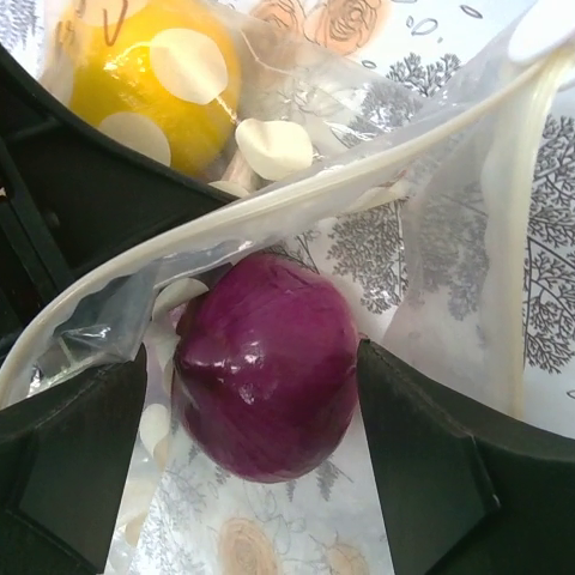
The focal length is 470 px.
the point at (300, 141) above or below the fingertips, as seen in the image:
above
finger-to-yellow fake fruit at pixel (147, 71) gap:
10.7 cm
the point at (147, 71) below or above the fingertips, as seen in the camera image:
above
